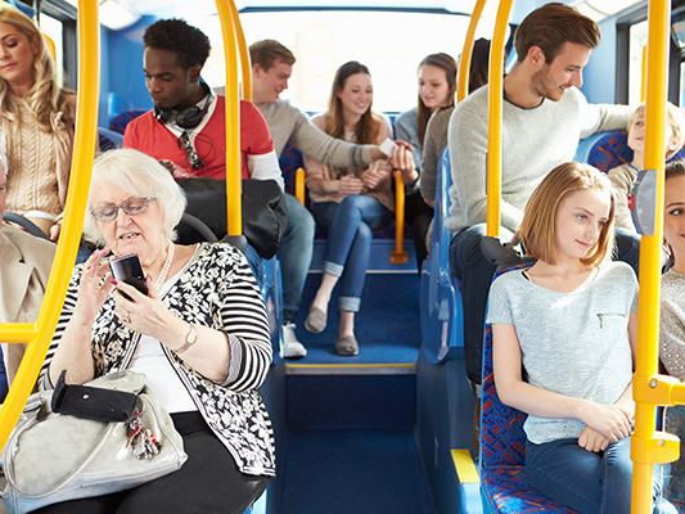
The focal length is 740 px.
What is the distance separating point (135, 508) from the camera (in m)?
1.60

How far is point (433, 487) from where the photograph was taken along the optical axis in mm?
2995

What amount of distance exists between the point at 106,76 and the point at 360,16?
1728mm

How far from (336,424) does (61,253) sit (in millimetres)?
2605

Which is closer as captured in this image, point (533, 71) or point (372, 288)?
point (533, 71)

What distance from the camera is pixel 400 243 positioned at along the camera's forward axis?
4.25m

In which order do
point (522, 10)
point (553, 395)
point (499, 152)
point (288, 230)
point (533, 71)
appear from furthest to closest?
point (522, 10), point (288, 230), point (533, 71), point (499, 152), point (553, 395)

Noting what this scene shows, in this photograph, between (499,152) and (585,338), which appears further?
(499,152)

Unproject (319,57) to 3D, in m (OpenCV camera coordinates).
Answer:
(-0.15, -1.29, 4.82)

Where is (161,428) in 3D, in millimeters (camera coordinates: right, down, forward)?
(-408, 387, 1676)

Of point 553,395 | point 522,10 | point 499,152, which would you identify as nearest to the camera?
point 553,395

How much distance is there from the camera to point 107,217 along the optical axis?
193 cm

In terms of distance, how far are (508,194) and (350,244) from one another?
1.28m

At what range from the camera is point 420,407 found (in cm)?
346

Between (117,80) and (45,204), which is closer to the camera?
(45,204)

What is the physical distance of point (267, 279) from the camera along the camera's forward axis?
2.70 m

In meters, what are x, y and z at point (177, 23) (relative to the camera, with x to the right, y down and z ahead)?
(-0.63, -0.89, 2.84)

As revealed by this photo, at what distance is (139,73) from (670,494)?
4.36 m

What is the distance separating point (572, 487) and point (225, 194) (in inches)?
52.7

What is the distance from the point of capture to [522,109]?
9.23ft

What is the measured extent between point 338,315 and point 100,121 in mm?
2025

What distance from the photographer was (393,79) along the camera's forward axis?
16.1ft

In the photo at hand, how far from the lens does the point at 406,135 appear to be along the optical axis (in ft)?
15.1
